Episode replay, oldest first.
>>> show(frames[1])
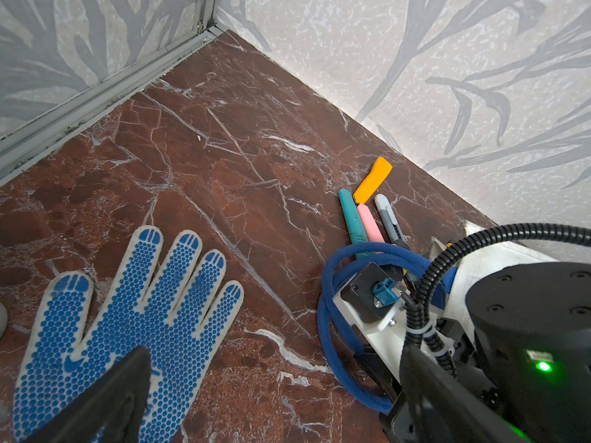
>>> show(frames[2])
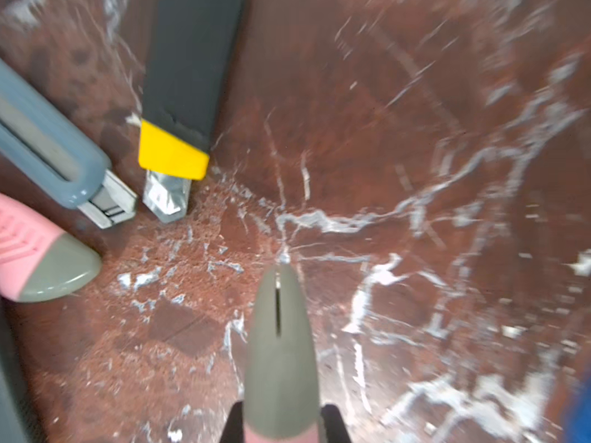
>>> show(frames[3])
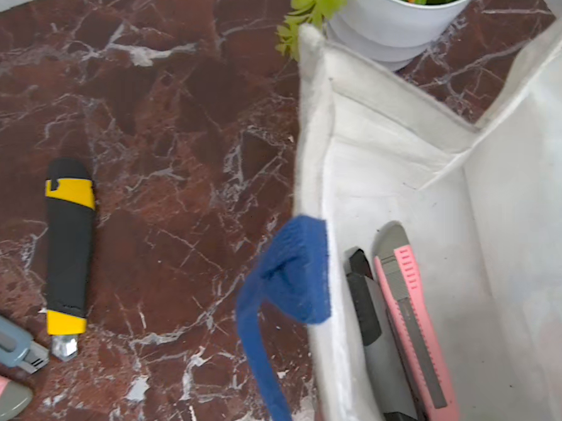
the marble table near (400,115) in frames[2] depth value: 18 cm
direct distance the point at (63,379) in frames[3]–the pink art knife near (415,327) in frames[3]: 29 cm
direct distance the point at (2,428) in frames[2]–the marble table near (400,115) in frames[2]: 21 cm
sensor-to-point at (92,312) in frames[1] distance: 20 cm
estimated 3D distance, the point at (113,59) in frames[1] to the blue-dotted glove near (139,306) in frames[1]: 37 cm
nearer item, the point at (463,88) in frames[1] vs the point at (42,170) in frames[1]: The point at (42,170) in frames[1]
